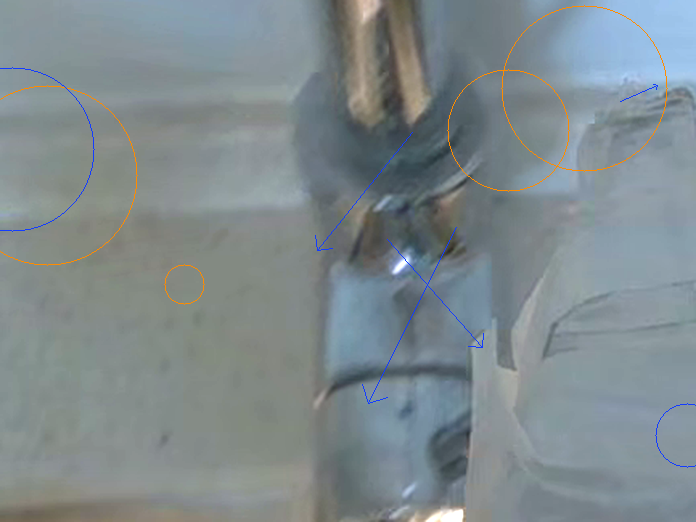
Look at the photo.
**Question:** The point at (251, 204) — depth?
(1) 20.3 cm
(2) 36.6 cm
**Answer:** 2

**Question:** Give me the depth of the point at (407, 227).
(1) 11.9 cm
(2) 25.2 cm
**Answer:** 2

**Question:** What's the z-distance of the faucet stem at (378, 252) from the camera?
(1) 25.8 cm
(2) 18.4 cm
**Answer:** 1

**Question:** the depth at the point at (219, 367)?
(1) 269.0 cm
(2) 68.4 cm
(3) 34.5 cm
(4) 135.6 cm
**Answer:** 3

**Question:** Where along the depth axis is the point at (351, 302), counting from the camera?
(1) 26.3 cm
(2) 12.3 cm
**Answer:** 1

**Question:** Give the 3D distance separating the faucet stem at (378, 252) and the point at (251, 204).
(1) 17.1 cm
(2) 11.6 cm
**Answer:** 2

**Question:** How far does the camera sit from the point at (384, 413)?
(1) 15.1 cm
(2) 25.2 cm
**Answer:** 2

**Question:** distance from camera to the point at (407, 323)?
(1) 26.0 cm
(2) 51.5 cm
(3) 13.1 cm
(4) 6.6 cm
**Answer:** 1

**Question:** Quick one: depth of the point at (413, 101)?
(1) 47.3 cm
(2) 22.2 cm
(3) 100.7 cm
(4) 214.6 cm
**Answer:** 2

